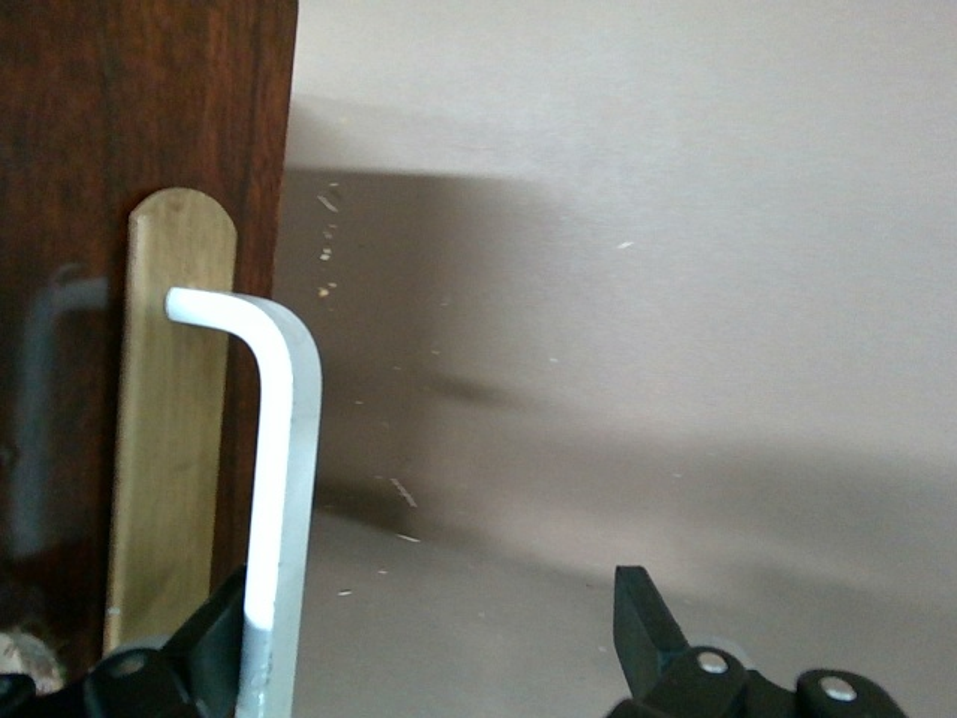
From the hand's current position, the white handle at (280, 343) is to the left.
